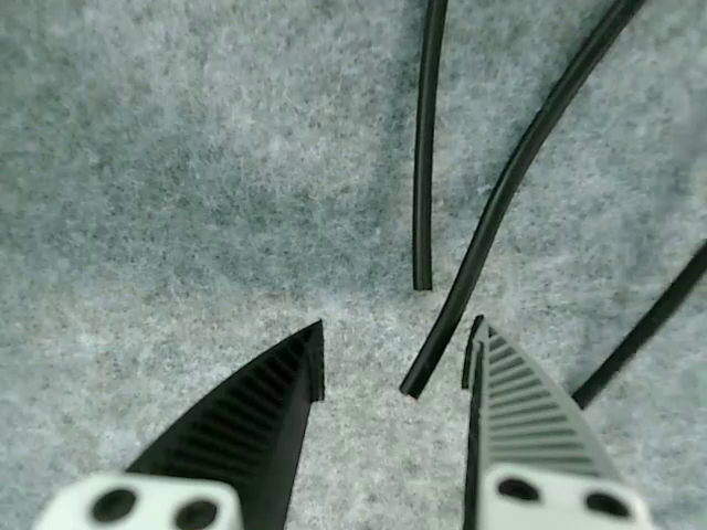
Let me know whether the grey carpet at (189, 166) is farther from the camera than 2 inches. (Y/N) Y
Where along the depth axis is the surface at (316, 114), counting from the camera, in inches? 5 inches
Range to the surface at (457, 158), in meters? 0.12 meters
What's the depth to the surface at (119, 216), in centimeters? 13 centimeters
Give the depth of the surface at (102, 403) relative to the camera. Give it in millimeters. 151 millimeters
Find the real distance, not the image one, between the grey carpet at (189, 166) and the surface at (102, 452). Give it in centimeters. 10 centimeters
